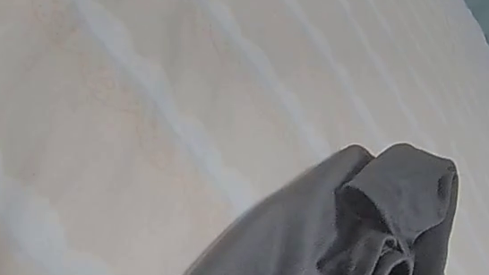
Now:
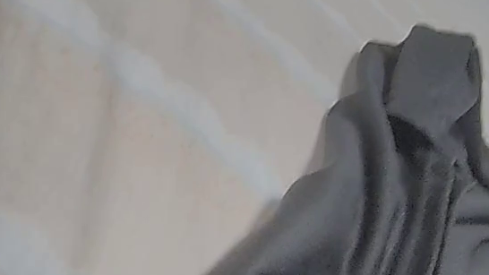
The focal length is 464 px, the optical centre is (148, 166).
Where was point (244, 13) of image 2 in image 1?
[198, 139]
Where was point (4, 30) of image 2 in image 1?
out of view
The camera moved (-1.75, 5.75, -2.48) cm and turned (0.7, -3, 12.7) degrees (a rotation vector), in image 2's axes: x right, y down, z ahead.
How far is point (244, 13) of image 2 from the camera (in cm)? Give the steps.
In image 1: (198, 139)
Lens distortion: too large to triangulate
Depth by eye ≈ 20.8 cm
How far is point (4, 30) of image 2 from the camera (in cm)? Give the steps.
In image 1: out of view, so can't triangulate
Depth by eye ≈ 13.7 cm
